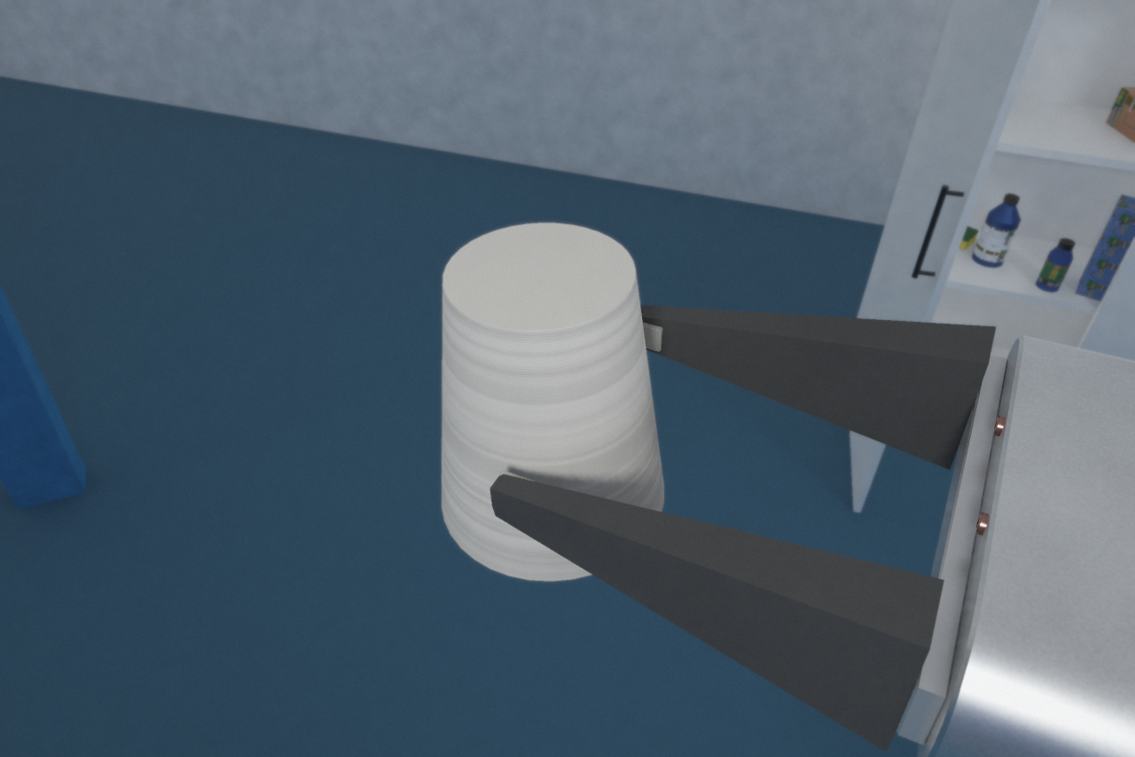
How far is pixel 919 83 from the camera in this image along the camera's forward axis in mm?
2457

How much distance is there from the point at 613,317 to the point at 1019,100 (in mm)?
1978

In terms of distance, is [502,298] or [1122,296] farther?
[1122,296]

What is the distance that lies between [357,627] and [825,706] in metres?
1.492

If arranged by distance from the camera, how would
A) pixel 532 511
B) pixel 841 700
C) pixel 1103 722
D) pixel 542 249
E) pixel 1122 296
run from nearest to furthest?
pixel 1103 722 → pixel 841 700 → pixel 532 511 → pixel 542 249 → pixel 1122 296

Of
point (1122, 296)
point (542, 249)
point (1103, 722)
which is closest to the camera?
point (1103, 722)

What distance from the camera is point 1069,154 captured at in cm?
166.3

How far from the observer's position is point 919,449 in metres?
0.253

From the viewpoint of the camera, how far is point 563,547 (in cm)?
21.6

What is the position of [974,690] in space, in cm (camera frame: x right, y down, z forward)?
(7.5, 5.8, 16.1)

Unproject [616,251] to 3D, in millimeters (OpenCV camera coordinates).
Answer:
(13, -34, 234)

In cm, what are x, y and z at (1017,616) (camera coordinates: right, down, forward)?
(8.5, 4.5, 16.5)

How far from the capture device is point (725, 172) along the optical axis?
2789mm

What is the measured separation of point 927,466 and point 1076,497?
1.880 meters

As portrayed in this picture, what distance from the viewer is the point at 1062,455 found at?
0.196 meters

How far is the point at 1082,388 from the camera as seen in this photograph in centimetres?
21.3

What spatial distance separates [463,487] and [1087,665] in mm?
155

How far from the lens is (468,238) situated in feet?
8.548

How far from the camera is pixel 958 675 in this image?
0.535 feet

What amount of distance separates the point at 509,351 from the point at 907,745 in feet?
4.851

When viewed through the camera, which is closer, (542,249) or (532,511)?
(532,511)

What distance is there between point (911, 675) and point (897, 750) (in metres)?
1.448

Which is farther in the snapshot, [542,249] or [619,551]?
[542,249]
